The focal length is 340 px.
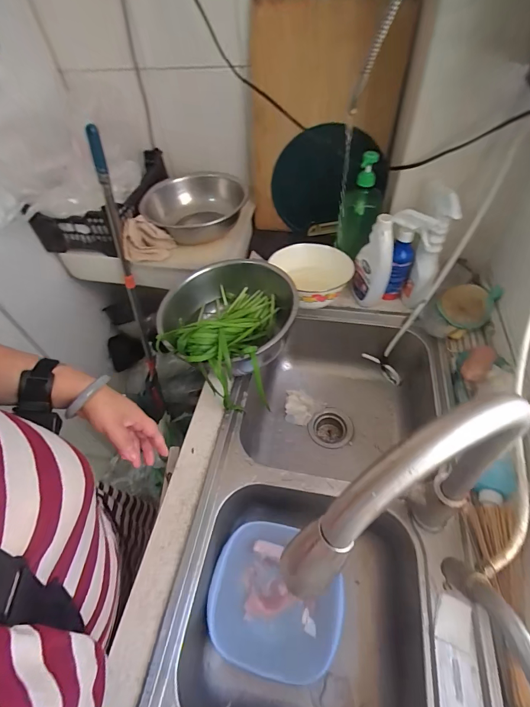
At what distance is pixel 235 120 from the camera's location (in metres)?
1.033

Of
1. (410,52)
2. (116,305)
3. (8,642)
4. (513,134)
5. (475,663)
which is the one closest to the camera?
(8,642)

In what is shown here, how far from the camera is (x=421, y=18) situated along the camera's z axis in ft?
2.373

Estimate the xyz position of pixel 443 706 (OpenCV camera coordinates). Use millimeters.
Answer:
(215, 423, 406)

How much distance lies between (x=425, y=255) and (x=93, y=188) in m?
0.752

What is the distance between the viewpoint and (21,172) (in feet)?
2.680

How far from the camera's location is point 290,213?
3.172 ft

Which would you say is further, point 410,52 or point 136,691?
point 410,52

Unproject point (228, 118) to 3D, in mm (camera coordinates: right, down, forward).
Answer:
(-114, -725, 1049)

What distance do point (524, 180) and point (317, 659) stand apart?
904mm

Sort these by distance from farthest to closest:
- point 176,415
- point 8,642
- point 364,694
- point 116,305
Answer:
1. point 176,415
2. point 116,305
3. point 364,694
4. point 8,642

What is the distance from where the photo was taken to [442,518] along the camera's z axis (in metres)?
0.511

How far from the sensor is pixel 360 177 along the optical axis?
757 mm

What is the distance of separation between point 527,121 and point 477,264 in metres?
0.307

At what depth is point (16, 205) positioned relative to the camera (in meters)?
0.795

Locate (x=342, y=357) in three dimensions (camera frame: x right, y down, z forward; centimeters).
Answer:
(20.5, 1.0, 89.3)

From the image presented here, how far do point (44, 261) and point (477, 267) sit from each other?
114.3cm

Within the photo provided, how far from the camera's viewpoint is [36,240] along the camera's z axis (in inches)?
36.13

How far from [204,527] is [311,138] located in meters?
0.868

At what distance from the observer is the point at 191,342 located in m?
0.602

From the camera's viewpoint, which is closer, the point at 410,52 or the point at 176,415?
the point at 410,52

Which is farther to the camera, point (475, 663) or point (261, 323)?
point (261, 323)

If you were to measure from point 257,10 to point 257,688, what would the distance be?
1.300 meters
